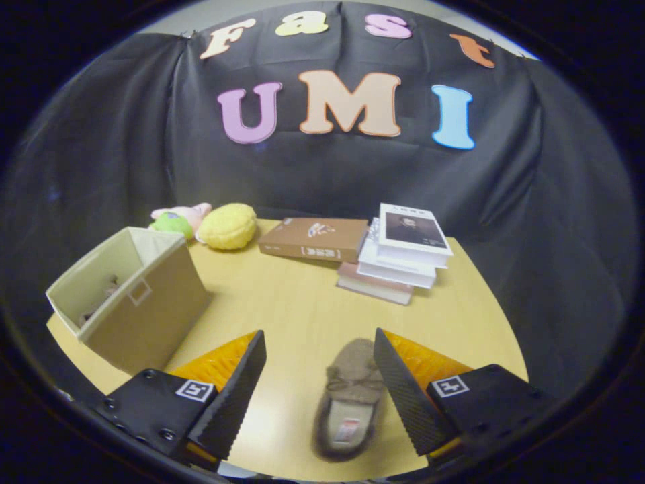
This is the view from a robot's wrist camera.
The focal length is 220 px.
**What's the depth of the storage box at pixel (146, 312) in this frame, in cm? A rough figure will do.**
~23 cm.

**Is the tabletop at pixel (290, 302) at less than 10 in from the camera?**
No.

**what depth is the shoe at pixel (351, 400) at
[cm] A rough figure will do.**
~19 cm.

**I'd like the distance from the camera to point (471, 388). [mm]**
~52 mm.

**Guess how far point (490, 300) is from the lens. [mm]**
~409 mm.

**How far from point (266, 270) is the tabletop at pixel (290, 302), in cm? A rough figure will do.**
~13 cm.

